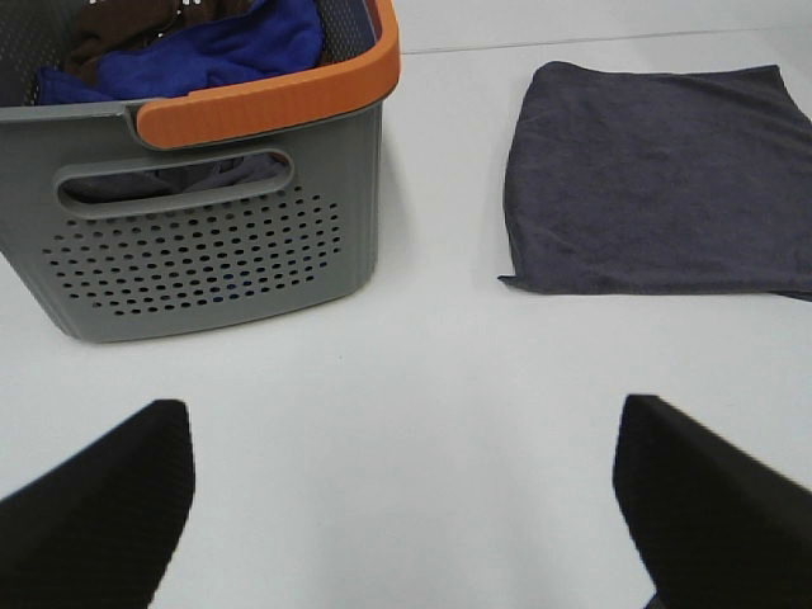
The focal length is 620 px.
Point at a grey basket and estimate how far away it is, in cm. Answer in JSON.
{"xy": [209, 259], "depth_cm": 38.9}
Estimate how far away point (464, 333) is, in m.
0.449
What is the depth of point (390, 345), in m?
0.441
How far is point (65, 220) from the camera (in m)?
0.341
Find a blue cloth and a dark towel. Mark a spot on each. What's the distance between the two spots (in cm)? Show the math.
Blue cloth: at (274, 38), depth: about 57.1 cm
Dark towel: at (652, 183), depth: about 56.3 cm
Difference across the image: about 36.5 cm
Depth difference = 57.1 - 56.3 = 0.8 cm
Total distance = sqrt(difference across the image^2 + depth difference^2) = sqrt(36.5^2 + 0.8^2) = 36.5 cm
